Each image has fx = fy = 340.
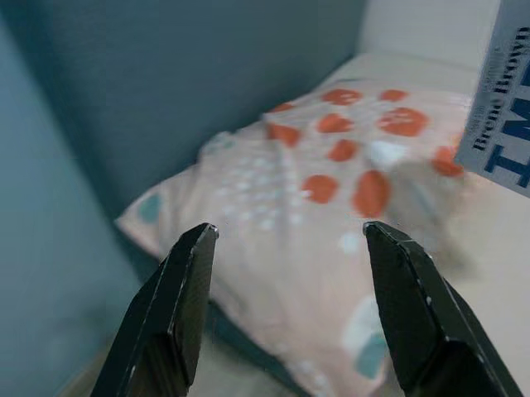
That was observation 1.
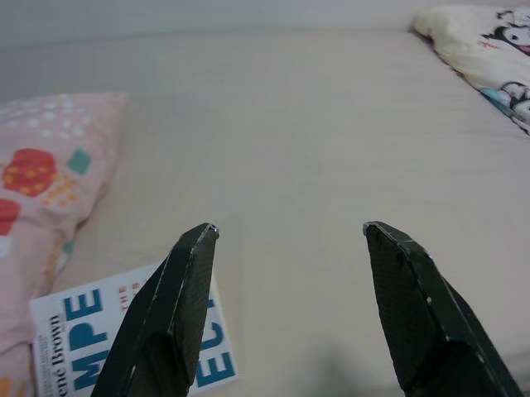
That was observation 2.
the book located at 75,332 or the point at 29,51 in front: The book located at 75,332
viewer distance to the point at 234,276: 41.3 cm
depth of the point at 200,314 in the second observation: 9.0 cm
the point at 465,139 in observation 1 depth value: 36.6 cm
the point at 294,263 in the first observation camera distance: 37.4 cm
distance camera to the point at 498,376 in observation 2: 6.1 cm
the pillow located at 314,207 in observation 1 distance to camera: 40.7 cm
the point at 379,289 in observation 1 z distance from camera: 9.9 cm
